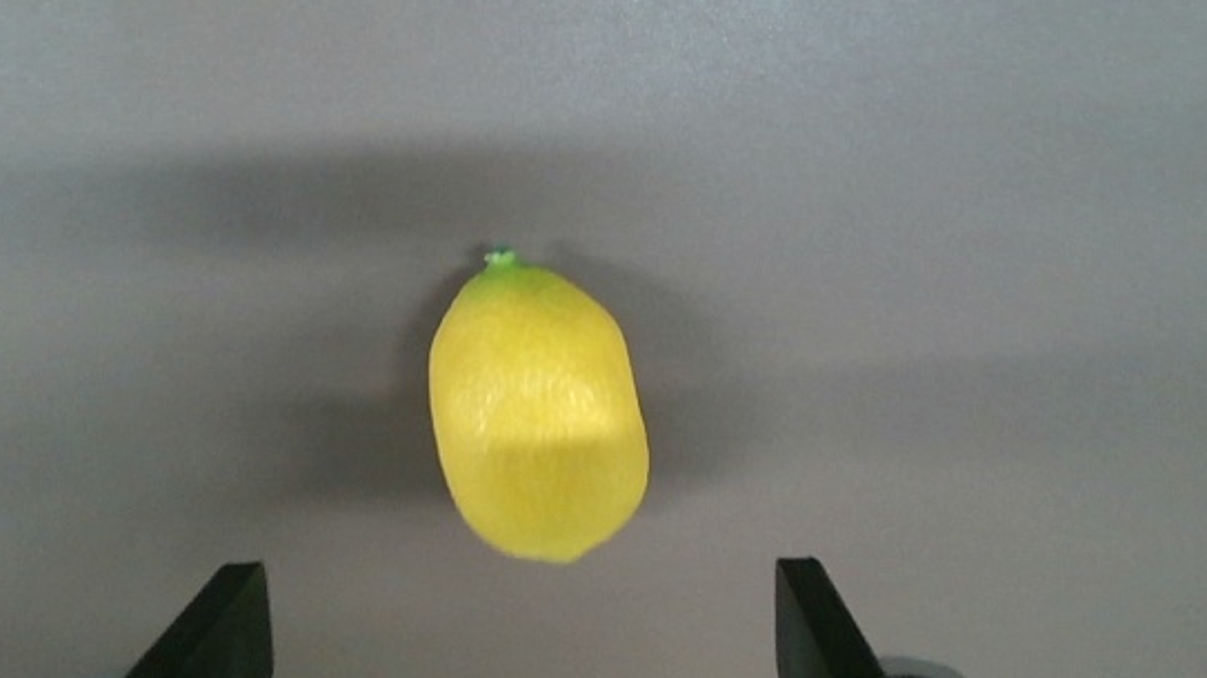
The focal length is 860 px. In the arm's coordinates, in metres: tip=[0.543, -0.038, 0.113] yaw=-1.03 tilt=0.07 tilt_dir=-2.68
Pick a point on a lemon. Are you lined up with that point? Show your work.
Lemon: pixel (539, 427)
Where the gripper would land: (538, 439)
Error right in the image: about 0.000 m
Error up in the image: about 0.002 m
Image right, in the arm's axes = (cos(yaw), sin(yaw)) = (cos(-1.03), sin(-1.03)) = (0.515, -0.857)
Image up, in the arm's axes = (-sin(yaw), cos(yaw)) = (0.857, 0.515)
Move = error right * image right + error up * image up = 0.000 * (0.515, -0.857) + 0.002 * (0.857, 0.515) = (0.002, 0.001) m
New position = tip + move = (0.543, -0.038) + (0.002, 0.001) = (0.545, -0.037) m
Distance to move = sqrt(0.002^2 + 0.001^2) = 0.002 m
Lined up (within 0.02 m)? 0.002 < 0.02, so yes
